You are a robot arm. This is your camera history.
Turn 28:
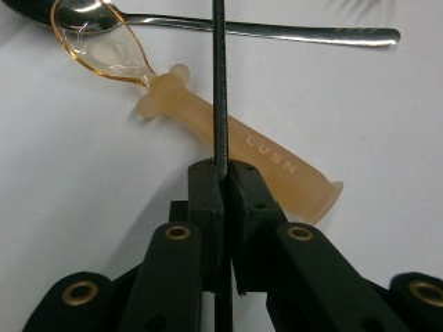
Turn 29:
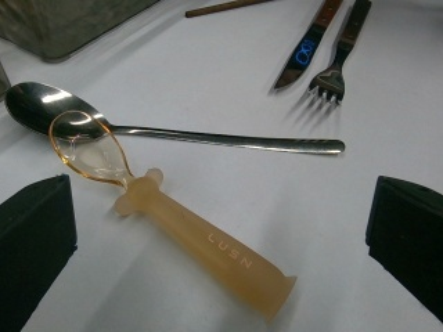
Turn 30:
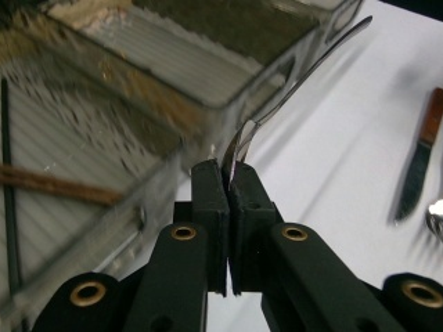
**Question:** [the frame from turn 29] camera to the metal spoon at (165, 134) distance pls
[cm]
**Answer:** 16.8cm

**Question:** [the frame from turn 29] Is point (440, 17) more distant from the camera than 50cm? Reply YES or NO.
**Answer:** NO

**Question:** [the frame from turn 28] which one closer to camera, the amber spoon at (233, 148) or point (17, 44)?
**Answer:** the amber spoon at (233, 148)

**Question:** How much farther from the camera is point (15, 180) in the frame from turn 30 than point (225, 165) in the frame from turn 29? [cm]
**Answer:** 3.4cm

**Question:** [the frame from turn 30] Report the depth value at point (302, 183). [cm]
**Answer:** 24.9cm

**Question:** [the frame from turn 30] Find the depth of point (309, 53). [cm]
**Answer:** 29.1cm

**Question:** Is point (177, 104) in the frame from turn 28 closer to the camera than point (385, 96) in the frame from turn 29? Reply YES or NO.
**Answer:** YES

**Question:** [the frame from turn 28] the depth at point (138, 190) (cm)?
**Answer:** 11.1cm

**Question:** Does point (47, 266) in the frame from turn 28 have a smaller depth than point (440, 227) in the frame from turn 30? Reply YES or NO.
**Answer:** YES

